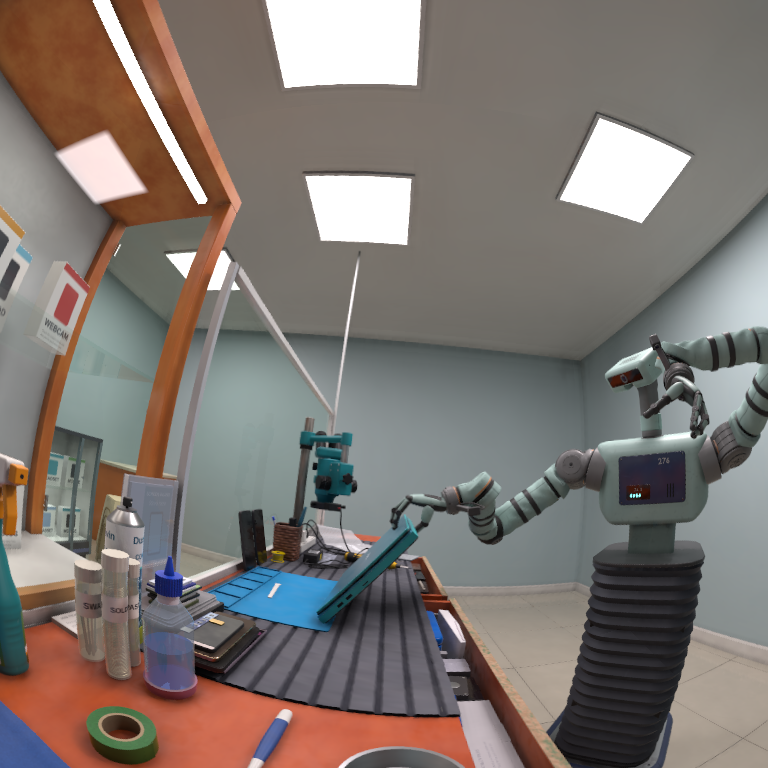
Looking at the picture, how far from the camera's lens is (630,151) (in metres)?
1.20

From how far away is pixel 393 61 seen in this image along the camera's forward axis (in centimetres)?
104.1

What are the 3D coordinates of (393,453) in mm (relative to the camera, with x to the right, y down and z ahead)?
(94, 686, 3500)

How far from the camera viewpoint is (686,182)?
1248mm

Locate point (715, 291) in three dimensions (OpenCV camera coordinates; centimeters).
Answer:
(224.0, -62.5, 163.3)

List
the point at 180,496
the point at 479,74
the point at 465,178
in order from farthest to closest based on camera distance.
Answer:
the point at 465,178
the point at 479,74
the point at 180,496

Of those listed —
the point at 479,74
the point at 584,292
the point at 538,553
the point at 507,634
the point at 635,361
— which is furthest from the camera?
the point at 538,553

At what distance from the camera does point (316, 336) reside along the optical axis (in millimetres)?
3883

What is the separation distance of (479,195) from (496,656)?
2717 millimetres

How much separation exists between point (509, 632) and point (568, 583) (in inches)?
57.59

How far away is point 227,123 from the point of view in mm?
1366

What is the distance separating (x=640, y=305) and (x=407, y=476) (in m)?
2.70

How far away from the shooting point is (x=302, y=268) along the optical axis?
2673 millimetres

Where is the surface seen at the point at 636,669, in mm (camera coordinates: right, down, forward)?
(614, 694, 517)

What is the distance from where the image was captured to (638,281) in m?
2.20

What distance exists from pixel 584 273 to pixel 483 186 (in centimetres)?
112.1

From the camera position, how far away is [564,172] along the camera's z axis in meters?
1.49

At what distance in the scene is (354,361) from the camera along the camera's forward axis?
3789 mm

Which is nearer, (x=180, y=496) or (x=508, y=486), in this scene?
(x=180, y=496)

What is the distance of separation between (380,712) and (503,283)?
2.73m

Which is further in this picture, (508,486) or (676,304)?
(508,486)

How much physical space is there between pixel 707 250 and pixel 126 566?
307.1 cm

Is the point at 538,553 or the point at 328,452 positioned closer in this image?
the point at 328,452
